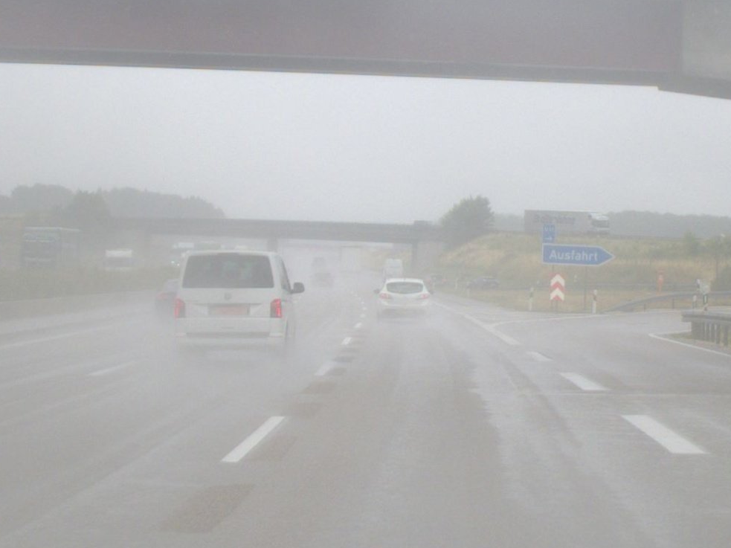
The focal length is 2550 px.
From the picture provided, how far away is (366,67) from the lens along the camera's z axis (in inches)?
1843

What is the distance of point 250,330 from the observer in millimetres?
40879

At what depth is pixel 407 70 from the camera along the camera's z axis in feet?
153

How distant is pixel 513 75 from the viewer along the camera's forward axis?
153ft

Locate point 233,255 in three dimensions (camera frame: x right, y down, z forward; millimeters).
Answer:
(-2101, -292, 40620)

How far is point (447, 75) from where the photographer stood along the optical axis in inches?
1850

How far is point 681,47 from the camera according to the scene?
143 feet

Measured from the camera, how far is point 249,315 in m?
41.0

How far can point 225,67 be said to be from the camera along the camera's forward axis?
47.0 m

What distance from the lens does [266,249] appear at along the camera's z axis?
41046 millimetres
